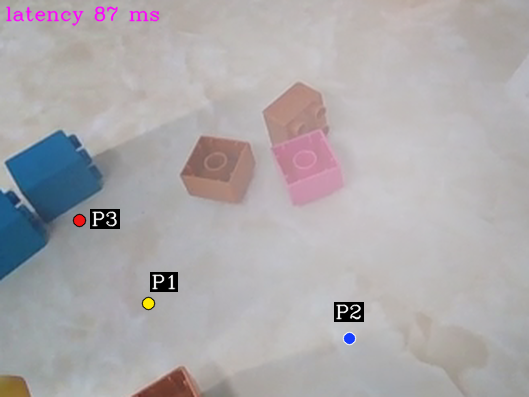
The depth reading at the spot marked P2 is 31 centimetres.
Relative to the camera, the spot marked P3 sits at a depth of 39 centimetres.
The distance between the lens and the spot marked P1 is 34 centimetres.
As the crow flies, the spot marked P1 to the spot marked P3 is 8 centimetres.
